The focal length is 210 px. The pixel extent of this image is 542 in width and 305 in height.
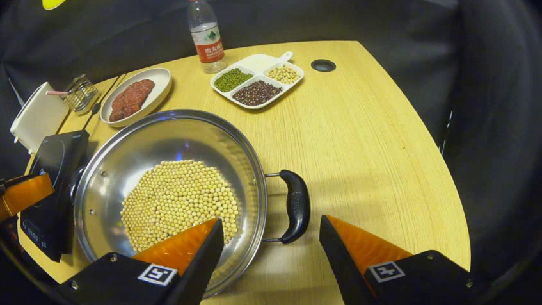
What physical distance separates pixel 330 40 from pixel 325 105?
0.306 metres

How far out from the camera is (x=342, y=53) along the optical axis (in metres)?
0.430

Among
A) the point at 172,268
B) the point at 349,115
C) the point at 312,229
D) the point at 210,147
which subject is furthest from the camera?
the point at 349,115

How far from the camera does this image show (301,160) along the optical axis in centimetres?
27.7

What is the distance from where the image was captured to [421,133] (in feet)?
0.901

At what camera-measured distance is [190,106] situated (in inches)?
15.01

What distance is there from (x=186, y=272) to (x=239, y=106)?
326 mm

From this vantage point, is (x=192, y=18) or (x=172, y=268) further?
(x=192, y=18)

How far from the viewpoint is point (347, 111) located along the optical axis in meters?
0.318

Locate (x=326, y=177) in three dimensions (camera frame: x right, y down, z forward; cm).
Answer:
(7.1, 3.7, 25.8)

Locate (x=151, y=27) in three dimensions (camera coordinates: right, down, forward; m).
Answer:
(-0.338, -0.389, 0.398)

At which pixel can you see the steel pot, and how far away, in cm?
(164, 152), 27.8 cm

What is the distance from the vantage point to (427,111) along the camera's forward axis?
55.7cm

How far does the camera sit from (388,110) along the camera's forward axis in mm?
310

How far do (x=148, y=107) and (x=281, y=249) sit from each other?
14.85 inches

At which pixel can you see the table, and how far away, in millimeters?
(369,120), 303 millimeters

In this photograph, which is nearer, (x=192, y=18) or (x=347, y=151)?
(x=347, y=151)

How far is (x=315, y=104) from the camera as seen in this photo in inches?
13.22

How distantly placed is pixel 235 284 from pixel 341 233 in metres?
0.157
